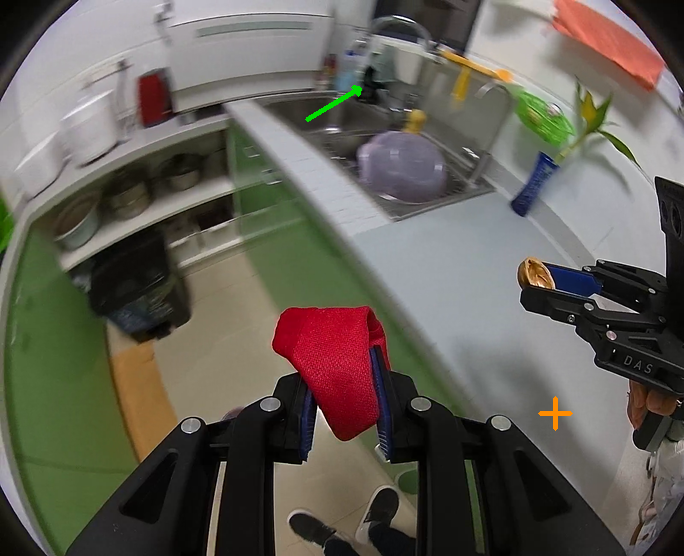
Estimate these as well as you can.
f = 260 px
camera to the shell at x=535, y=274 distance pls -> 14.9 cm
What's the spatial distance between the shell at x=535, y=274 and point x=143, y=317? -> 122.2 cm
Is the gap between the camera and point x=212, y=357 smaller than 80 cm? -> No
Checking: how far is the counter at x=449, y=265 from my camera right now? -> 38.9 cm
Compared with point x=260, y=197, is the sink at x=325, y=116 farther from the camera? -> Yes
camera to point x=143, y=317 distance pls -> 86.6 cm
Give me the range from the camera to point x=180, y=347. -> 102.4 cm
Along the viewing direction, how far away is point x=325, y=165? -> 49.4 cm
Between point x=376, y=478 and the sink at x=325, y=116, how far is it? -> 147.1 cm
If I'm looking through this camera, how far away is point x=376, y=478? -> 85.1 cm
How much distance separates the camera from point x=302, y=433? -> 7.0 cm
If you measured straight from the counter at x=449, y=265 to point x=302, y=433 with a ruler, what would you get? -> 37.4 cm
